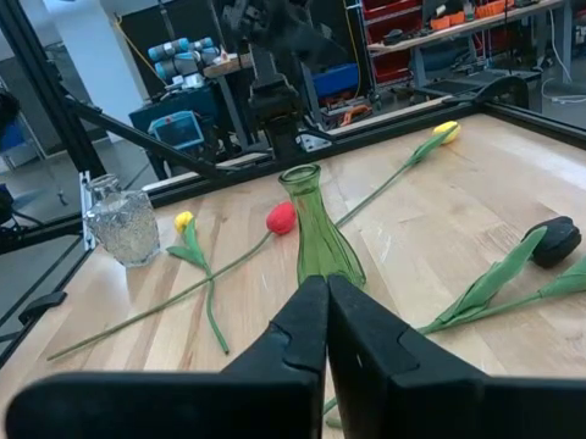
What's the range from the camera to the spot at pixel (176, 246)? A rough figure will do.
0.56 m.

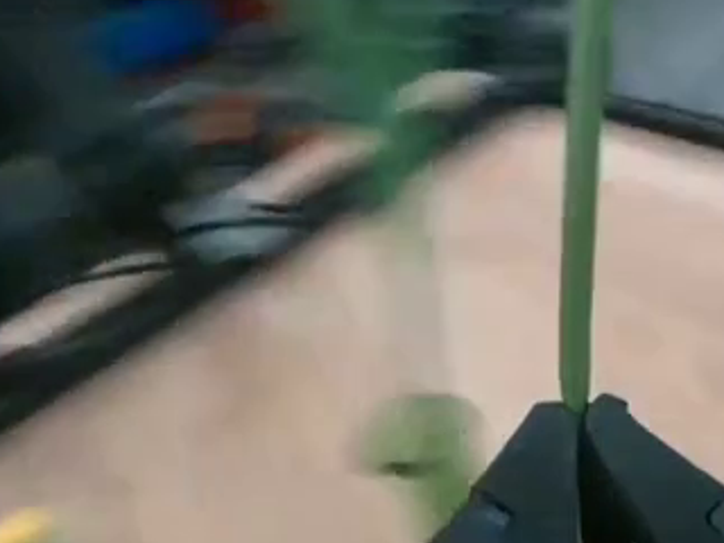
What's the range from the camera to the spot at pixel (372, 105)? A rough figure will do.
0.23 m.

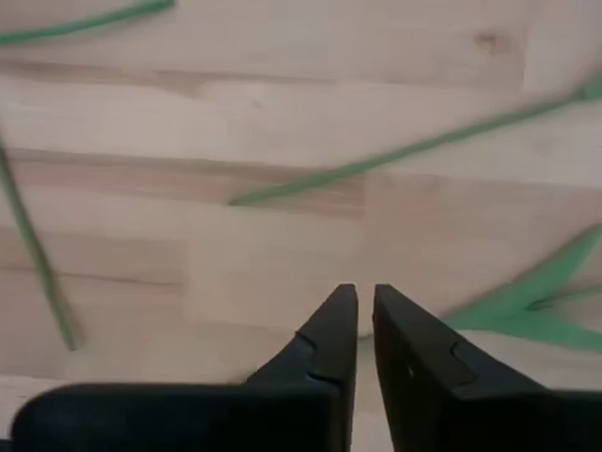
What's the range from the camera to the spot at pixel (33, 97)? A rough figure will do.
0.23 m.

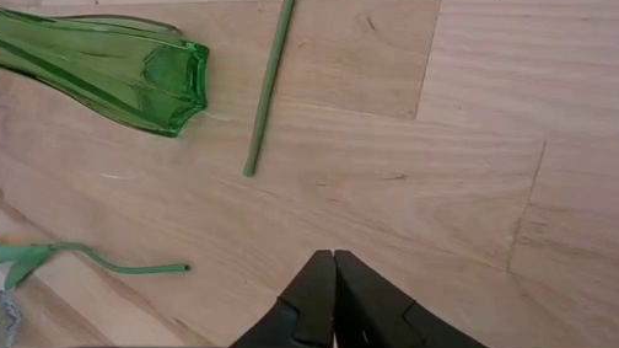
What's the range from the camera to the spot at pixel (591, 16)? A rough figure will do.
0.13 m.

